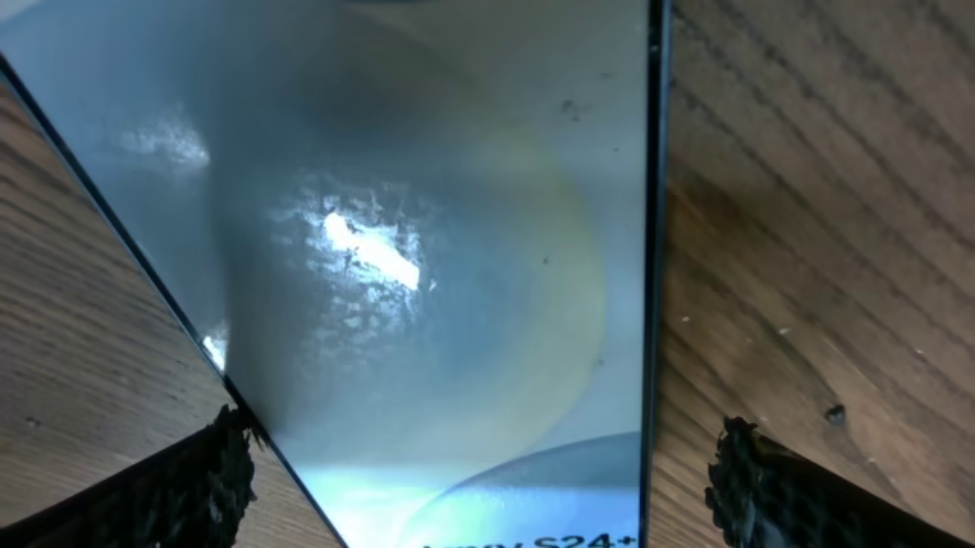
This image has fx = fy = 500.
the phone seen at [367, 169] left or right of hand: left
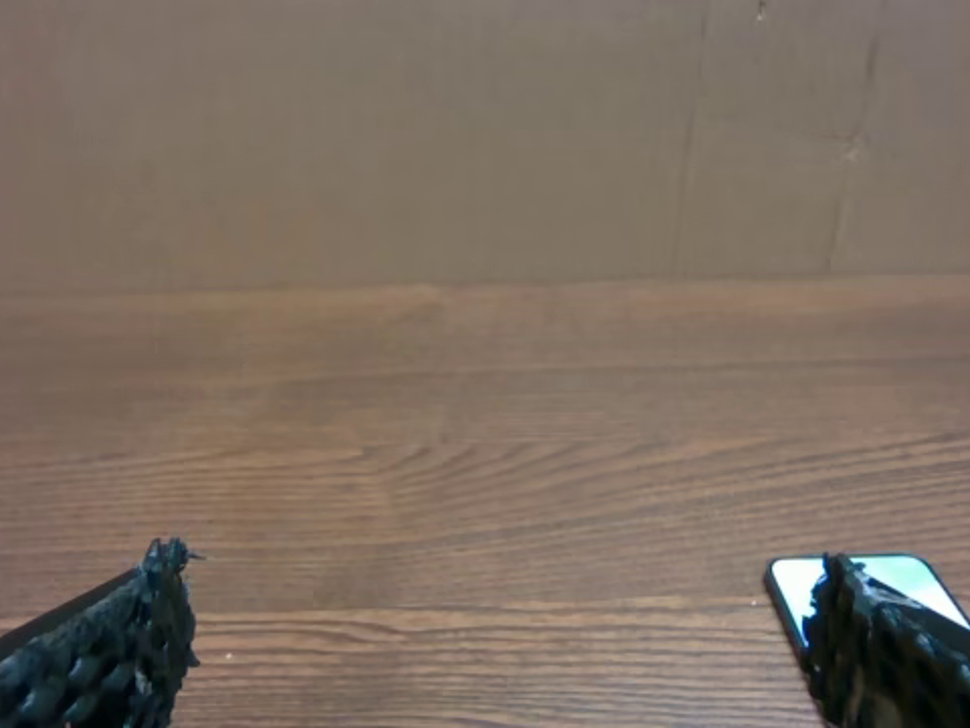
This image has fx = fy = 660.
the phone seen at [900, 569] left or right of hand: right
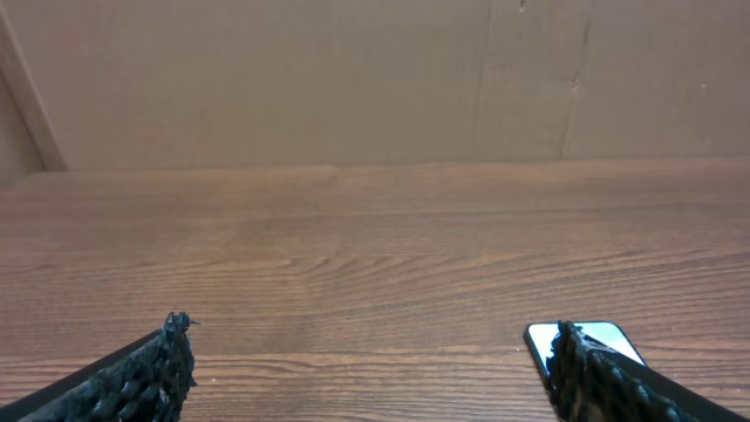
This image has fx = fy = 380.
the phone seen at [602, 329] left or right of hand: right
